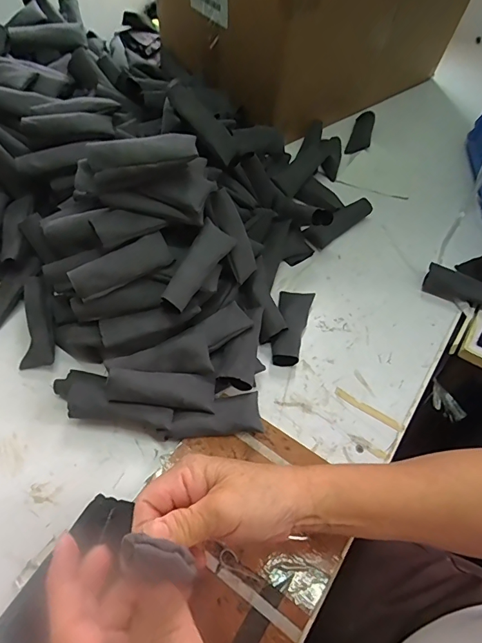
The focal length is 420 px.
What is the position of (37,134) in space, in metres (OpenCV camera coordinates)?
(-0.248, -0.227, 0.507)

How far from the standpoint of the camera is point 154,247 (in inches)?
17.21

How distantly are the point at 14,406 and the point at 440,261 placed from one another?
0.563 m

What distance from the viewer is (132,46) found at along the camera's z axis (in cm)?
86.5

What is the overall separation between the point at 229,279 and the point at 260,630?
1.100 ft

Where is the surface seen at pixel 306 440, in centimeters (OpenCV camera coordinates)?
(6.8, 12.3, 43.3)

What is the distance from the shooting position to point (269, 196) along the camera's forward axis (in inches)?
22.65

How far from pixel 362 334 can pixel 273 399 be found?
0.142 metres

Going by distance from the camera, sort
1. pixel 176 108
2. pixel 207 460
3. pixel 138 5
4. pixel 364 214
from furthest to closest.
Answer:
pixel 138 5 > pixel 364 214 > pixel 176 108 > pixel 207 460

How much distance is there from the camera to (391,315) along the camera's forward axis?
20.80 inches

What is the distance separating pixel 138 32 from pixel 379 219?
2.163 feet

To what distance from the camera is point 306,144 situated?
0.705 meters

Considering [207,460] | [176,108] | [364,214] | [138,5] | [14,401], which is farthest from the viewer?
[138,5]

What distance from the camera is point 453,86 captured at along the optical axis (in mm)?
812

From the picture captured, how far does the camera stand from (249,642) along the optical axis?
12.92 inches

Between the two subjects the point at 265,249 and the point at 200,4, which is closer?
the point at 265,249

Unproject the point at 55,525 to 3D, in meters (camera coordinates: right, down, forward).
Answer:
(-0.170, 0.187, 0.381)

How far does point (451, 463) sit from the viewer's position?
0.301 meters

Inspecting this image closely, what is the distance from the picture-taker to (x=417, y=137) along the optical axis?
0.732 metres

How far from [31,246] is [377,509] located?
1.548 ft

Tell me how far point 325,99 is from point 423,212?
46.9 cm

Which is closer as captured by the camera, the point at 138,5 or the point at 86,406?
the point at 86,406

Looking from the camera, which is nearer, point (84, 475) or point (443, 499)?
point (443, 499)
